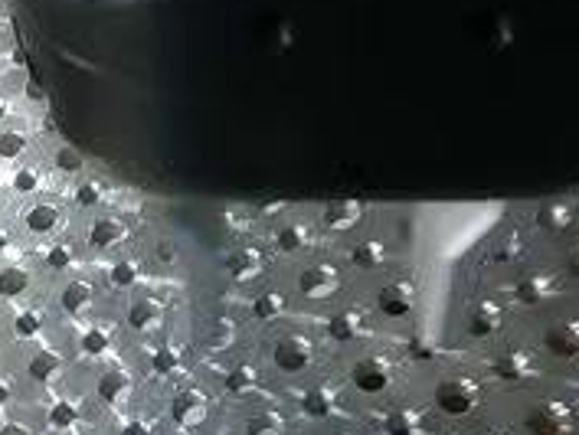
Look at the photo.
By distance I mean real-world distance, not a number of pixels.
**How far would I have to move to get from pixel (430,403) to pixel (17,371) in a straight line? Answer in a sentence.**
Pixel (430,403) and pixel (17,371) are 10.4 centimetres apart.

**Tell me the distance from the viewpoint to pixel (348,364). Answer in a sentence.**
The picture puts pixel (348,364) at a depth of 23.6 centimetres.

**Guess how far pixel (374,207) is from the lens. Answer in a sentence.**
Pixel (374,207) has a depth from the camera of 25.5 centimetres.

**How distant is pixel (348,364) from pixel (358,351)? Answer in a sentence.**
Pixel (358,351) and pixel (348,364) sit about 0.4 centimetres from each other.

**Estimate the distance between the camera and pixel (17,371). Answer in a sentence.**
In camera coordinates, pixel (17,371) has a depth of 25.0 centimetres.

